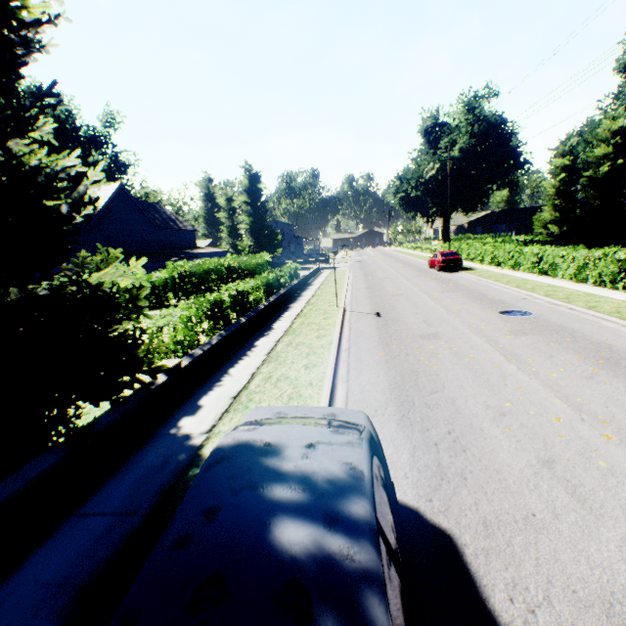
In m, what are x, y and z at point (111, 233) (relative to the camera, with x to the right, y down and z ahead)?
(-20.41, -8.05, 31.62)

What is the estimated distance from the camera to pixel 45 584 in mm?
3275

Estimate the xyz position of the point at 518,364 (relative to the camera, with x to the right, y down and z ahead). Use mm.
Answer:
(5018, 1252, 7629)

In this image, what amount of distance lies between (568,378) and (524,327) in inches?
158

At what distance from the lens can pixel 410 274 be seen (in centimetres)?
2684

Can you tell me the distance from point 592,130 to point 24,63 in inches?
2401

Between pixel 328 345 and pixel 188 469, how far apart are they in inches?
231

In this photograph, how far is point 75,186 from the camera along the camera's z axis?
40938 millimetres

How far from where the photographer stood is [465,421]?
18.3 ft

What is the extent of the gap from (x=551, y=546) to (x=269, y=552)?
10.9ft

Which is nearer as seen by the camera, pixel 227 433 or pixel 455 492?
pixel 227 433

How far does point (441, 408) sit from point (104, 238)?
3497cm

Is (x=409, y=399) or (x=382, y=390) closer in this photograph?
(x=409, y=399)

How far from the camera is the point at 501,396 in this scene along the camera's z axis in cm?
626

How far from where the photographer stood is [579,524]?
3488 mm

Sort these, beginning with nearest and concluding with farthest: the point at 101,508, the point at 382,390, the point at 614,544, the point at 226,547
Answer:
the point at 226,547 → the point at 614,544 → the point at 101,508 → the point at 382,390

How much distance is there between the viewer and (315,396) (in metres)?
6.74

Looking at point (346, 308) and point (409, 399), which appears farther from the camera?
point (346, 308)

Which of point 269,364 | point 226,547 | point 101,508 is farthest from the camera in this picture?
point 269,364

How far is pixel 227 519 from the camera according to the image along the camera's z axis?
1.96 meters

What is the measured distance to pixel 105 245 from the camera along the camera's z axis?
30797 mm

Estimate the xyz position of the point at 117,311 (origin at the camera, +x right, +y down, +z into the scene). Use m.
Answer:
(-3.32, -0.02, 5.33)

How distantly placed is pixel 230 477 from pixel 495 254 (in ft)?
101
